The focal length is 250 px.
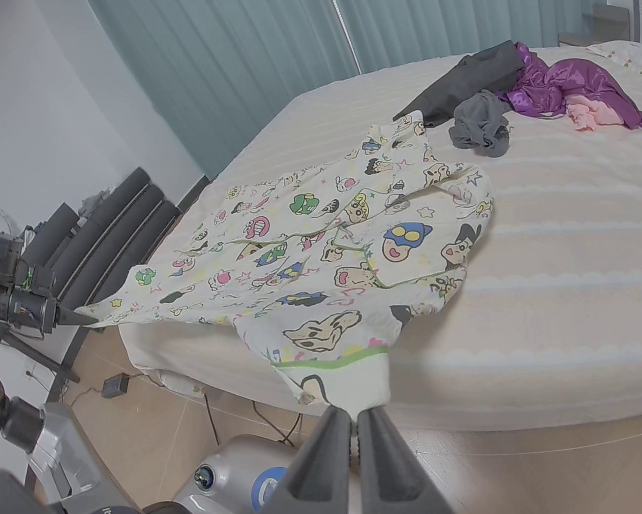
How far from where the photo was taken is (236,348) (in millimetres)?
314

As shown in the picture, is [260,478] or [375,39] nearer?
[260,478]

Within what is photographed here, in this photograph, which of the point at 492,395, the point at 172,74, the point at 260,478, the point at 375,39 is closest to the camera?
the point at 492,395

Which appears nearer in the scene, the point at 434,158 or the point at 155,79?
the point at 434,158

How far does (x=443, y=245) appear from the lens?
0.778ft

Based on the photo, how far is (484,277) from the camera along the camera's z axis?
0.227 m

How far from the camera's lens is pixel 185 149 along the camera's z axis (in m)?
2.182

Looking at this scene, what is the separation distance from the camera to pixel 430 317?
22.8 cm

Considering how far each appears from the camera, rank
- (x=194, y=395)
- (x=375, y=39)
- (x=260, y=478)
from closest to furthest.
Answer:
(x=260, y=478) < (x=194, y=395) < (x=375, y=39)

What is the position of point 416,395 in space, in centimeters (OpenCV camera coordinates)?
(9.2, 13.6, 21.8)

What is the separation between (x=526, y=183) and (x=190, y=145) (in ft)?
8.456

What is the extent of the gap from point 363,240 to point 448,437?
509 mm

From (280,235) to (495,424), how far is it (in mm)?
390

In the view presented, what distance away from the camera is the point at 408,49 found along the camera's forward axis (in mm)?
1181

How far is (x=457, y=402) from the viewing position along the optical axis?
0.205m

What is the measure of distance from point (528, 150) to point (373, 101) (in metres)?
0.574

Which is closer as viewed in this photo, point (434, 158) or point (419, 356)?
point (419, 356)

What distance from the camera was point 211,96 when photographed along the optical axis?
5.749 feet

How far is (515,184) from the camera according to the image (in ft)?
0.946

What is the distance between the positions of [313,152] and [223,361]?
516 mm

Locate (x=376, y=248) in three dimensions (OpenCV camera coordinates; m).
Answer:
(0.057, -0.009, 0.259)

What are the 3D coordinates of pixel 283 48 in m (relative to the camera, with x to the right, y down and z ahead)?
(-0.270, -1.333, 1.369)

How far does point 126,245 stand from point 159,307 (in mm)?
1848
